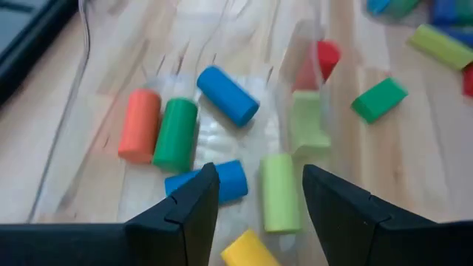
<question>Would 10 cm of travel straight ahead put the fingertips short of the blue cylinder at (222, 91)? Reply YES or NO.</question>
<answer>YES.</answer>
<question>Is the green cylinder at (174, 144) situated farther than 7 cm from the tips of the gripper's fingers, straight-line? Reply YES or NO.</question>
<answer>YES.</answer>
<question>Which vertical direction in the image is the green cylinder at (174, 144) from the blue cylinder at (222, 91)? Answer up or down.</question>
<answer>down</answer>
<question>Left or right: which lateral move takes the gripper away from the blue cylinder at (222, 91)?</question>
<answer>right</answer>
